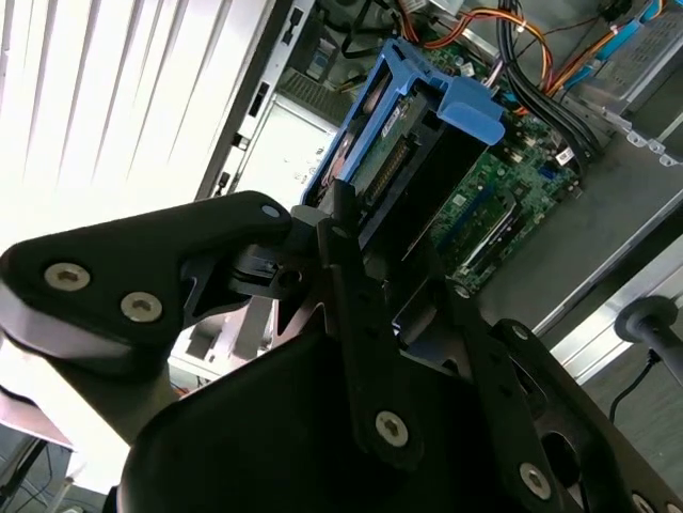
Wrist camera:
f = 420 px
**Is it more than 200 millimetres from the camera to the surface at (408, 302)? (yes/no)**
no

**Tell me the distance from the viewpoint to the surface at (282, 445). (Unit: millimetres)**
62 millimetres

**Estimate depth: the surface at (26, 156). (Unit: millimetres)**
515 millimetres

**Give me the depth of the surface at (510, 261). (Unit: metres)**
0.528 metres

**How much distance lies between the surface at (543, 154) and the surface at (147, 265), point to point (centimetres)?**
48.3 centimetres

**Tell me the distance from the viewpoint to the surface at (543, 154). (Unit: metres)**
0.467 metres

